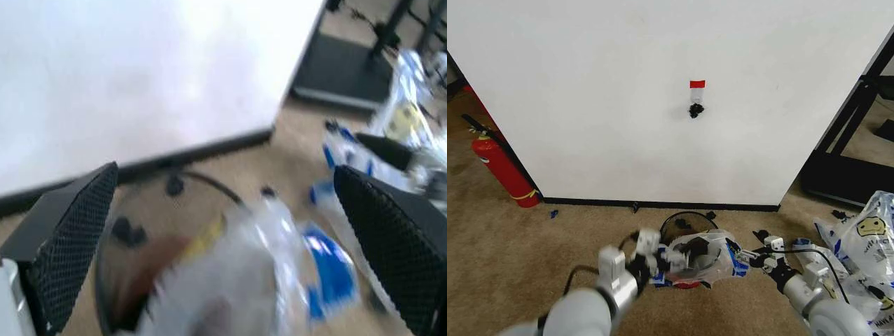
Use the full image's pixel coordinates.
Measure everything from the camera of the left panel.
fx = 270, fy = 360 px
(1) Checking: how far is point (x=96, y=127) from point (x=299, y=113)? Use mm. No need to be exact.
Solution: 804 millimetres
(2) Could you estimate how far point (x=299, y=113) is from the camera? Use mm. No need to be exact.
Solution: 1111 millimetres
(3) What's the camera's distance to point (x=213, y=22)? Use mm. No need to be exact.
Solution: 562 millimetres
